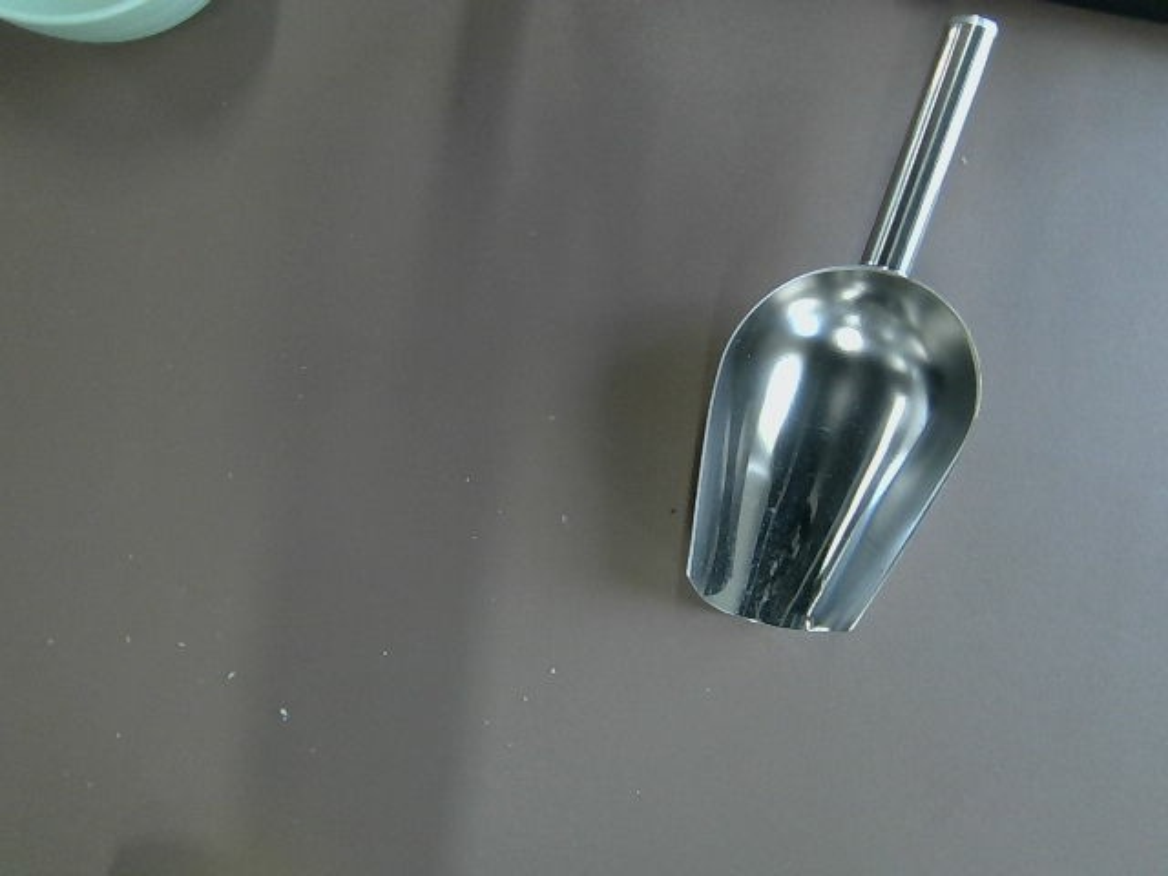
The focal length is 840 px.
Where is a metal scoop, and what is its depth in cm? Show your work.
Position in the image: (849, 382)
Opposite edges: (793, 281), (979, 381)
Apparent size = sqrt((979 - 793)^2 + (381 - 281)^2) = 211 px
Real size ≈ 7.7 cm
Distance = focal length * real size / apparent size = 840 * 7.7 / 211 = 30.7 cm
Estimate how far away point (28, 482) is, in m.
0.352
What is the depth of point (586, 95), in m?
0.352
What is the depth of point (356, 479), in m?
0.352
